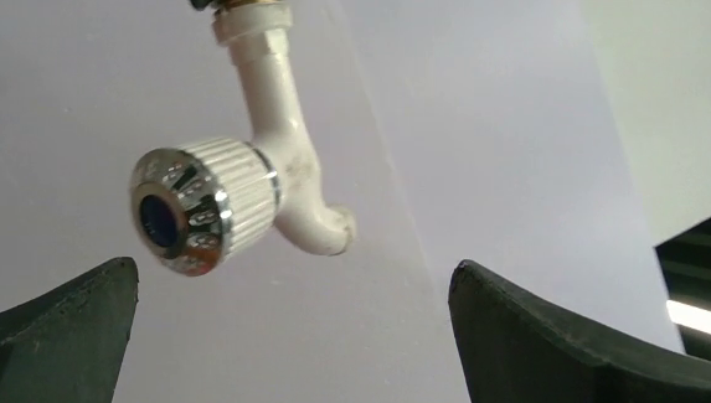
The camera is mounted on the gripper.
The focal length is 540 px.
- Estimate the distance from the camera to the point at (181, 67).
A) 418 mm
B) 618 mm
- B
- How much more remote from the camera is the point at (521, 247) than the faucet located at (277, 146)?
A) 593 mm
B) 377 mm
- A
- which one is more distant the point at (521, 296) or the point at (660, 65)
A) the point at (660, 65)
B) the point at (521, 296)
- A
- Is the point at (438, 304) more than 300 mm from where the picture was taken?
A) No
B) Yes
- B
